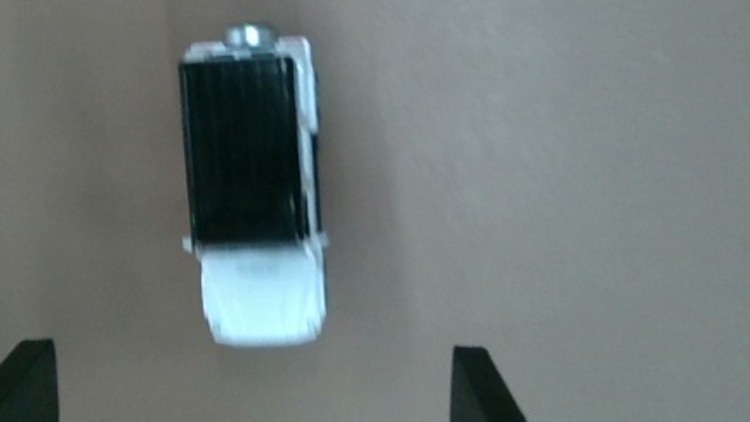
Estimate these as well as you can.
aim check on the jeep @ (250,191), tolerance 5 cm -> Yes
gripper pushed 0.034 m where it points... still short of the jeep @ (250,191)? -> Yes
